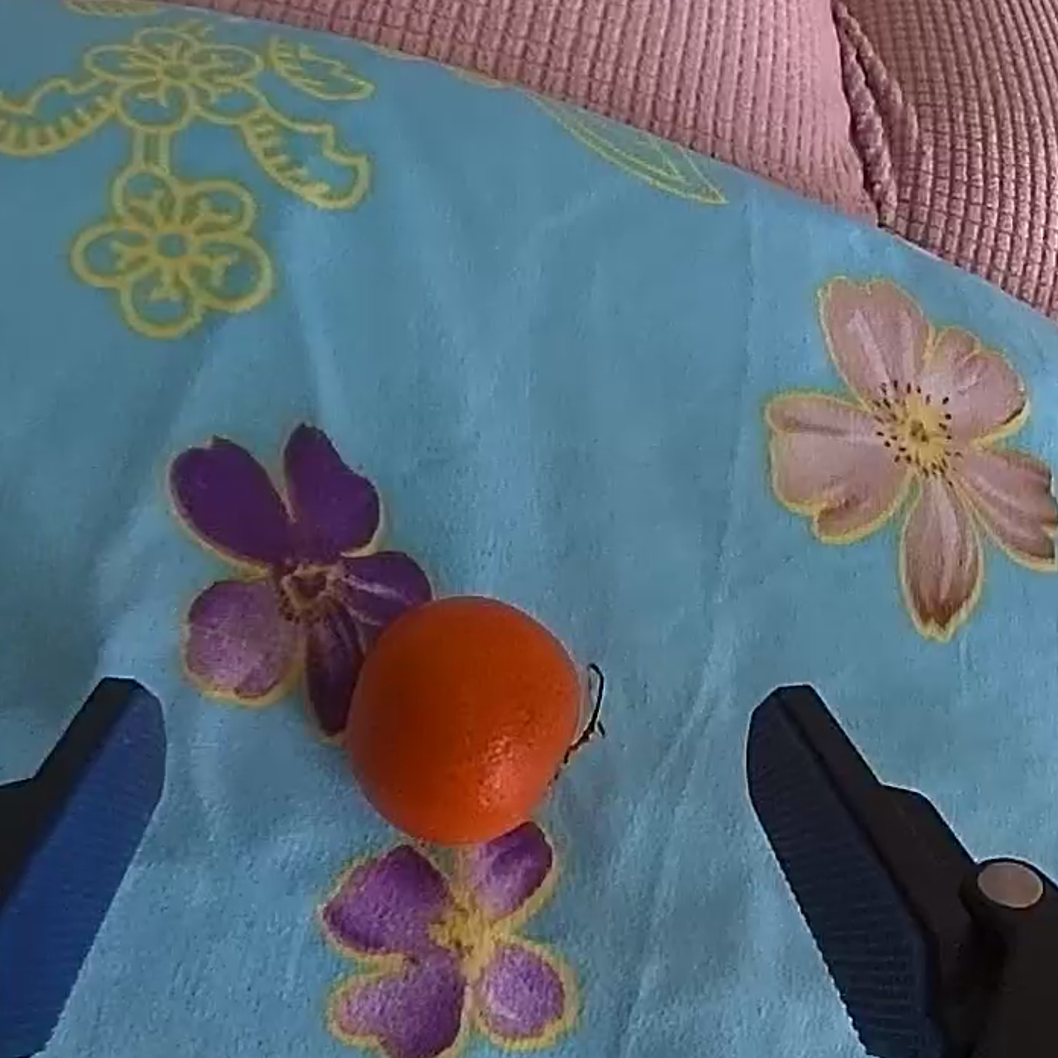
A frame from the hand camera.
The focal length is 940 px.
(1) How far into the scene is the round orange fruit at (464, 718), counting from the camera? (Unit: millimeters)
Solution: 117
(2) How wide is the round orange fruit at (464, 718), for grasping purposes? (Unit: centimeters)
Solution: 3.1
